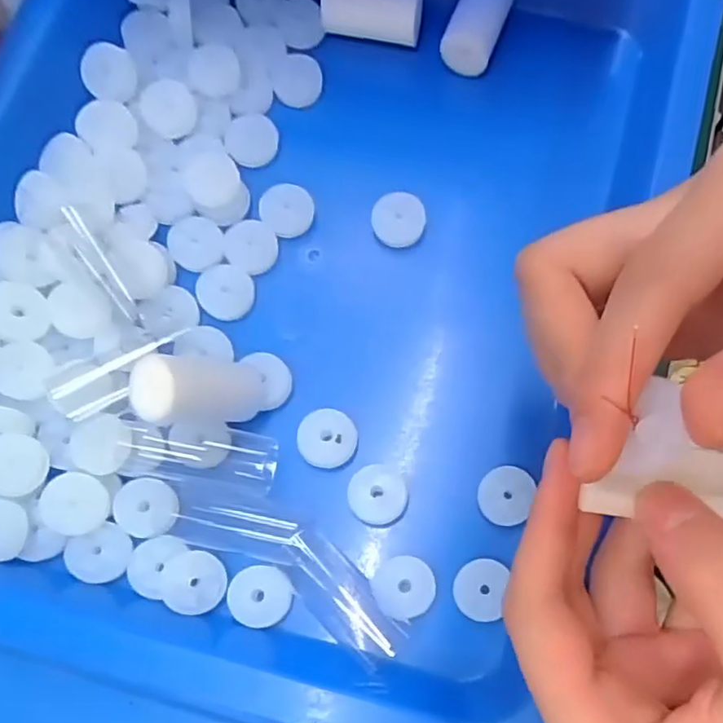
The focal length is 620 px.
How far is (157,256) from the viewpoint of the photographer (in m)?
0.26

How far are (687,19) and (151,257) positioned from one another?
0.23 meters

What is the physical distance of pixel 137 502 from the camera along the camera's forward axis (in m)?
0.22

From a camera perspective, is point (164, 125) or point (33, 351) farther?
point (164, 125)

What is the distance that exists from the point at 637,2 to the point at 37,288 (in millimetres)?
268

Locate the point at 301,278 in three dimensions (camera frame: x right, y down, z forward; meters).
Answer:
(-0.022, -0.030, 0.262)

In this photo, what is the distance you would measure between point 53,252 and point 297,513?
5.22 inches

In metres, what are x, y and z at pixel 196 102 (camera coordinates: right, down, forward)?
(-0.065, -0.100, 0.289)

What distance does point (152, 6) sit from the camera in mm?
307

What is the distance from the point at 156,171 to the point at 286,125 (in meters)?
0.06

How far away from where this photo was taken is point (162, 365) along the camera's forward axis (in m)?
0.20

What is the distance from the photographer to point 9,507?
0.720 feet

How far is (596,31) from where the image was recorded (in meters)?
0.30

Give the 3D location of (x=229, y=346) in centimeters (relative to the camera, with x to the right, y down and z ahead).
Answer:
(-4.9, -0.3, 24.7)

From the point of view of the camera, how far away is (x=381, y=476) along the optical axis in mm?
217

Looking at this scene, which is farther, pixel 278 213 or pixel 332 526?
pixel 278 213

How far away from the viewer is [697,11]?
272 mm

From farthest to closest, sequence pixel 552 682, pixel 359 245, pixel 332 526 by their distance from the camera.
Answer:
pixel 359 245 > pixel 332 526 > pixel 552 682

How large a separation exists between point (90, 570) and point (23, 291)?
105 millimetres

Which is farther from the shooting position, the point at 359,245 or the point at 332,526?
the point at 359,245

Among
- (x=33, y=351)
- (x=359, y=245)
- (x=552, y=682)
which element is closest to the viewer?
(x=552, y=682)

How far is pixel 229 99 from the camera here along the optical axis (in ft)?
0.95

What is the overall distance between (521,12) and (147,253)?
7.56 inches
